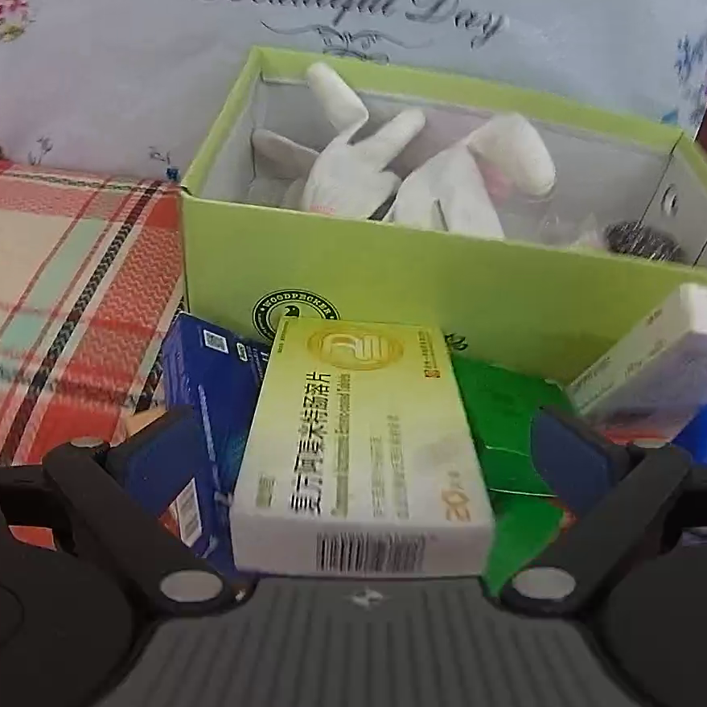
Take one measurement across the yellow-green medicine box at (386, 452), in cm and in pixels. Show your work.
Actual size: about 6.5 cm
Endpoints: (247, 442), (479, 460)
Size in pixels = sqrt((479 - 247)^2 + (460 - 442)^2) = 233 px
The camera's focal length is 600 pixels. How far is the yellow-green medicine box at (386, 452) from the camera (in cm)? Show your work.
Depth = focal length * actual size / size in pixels = 600 * 6.5 / 233 = 16.7 cm
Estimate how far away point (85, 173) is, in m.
0.37
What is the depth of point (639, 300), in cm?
23.0
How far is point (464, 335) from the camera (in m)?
0.25
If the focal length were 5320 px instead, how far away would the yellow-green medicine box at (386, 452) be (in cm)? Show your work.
Depth = focal length * actual size / size in pixels = 5320 * 6.5 / 233 = 148.4 cm
